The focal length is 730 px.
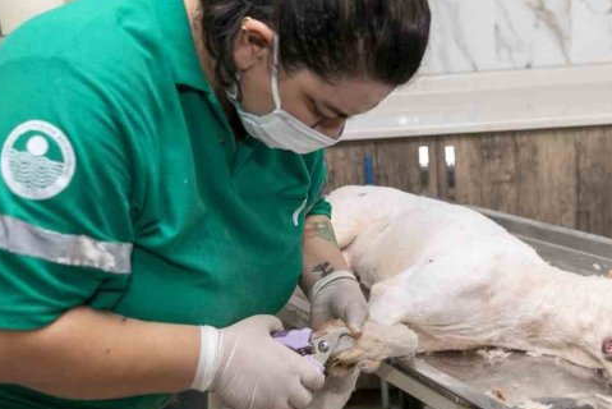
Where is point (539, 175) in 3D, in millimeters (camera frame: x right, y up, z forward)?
(757, 93, 2342)

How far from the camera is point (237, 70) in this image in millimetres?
889

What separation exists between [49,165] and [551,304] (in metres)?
0.95

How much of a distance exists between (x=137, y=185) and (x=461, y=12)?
241cm

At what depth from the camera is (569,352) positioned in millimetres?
1298

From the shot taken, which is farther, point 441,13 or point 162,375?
point 441,13

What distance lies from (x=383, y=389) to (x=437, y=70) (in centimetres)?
135

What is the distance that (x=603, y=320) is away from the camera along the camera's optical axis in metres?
1.25

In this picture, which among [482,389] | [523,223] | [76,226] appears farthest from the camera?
[523,223]

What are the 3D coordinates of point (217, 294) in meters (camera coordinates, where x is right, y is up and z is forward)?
(-0.12, -0.12, 1.00)

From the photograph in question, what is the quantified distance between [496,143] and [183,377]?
1.65 m

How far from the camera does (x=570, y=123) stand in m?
2.27

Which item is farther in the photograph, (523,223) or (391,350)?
(523,223)

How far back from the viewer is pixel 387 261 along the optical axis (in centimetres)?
166

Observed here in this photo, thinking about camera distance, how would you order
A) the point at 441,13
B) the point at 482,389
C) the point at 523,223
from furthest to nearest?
the point at 441,13 > the point at 523,223 > the point at 482,389

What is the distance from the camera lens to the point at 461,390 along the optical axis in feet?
3.88

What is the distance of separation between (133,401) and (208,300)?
0.19 m

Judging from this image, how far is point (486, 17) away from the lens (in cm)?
295

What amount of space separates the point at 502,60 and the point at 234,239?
2.27 m

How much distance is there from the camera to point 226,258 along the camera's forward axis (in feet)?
3.28

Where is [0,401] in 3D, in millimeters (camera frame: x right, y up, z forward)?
(-388, -251, 950)

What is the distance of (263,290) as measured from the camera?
1.13m

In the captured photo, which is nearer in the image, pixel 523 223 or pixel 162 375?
pixel 162 375
